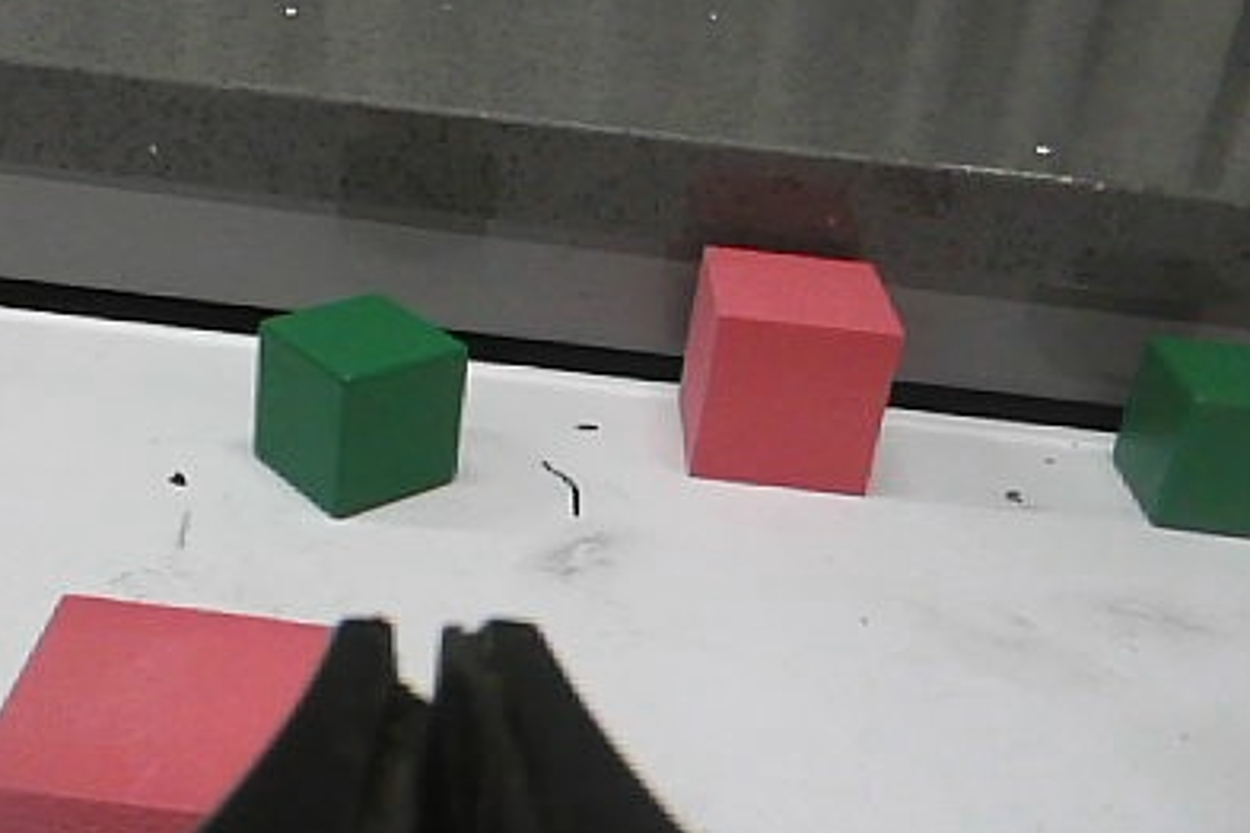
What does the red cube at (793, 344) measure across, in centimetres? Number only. 6.9
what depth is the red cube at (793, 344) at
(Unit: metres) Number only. 0.494
